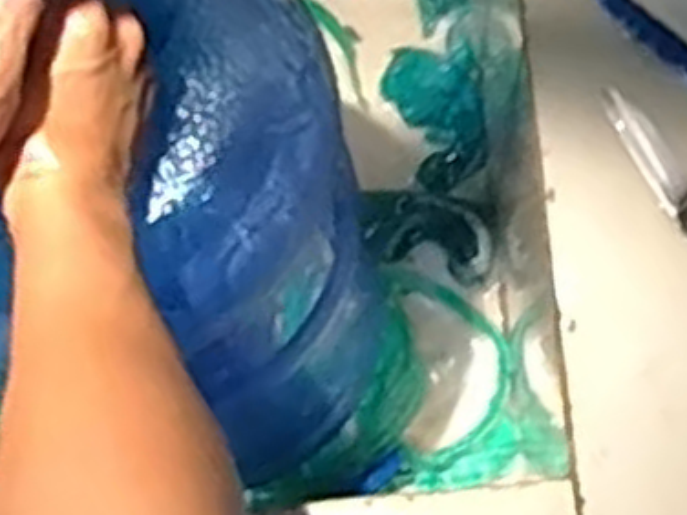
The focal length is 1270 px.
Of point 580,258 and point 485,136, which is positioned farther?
point 485,136

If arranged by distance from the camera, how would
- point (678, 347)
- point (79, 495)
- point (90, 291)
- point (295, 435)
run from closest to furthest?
point (79, 495)
point (90, 291)
point (678, 347)
point (295, 435)

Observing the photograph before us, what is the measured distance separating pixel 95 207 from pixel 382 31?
0.557 meters

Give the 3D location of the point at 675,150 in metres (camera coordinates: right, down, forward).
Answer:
(0.162, -0.052, 0.611)

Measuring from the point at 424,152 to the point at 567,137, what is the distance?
398 millimetres

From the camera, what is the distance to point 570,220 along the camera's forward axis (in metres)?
0.613

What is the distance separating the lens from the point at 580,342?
59.6cm

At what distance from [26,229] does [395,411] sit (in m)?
0.447

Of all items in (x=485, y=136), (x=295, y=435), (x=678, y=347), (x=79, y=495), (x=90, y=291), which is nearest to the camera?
(x=79, y=495)

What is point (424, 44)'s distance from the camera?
1035 mm

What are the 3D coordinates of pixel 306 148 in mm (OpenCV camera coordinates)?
(-17, -53, 622)

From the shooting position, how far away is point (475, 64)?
101.8 cm

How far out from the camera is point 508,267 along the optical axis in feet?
3.204

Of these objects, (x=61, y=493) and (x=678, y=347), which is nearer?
(x=61, y=493)

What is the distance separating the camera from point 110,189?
21.05 inches

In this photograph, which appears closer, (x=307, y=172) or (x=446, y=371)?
(x=307, y=172)

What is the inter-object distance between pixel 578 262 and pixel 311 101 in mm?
153

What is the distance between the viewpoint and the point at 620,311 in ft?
1.972

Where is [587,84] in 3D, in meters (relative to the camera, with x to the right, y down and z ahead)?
(0.121, -0.085, 0.622)

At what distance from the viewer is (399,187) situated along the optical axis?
101.1cm

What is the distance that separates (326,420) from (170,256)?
0.327m

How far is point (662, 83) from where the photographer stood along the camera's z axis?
0.620 m

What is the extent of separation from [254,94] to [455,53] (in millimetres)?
435
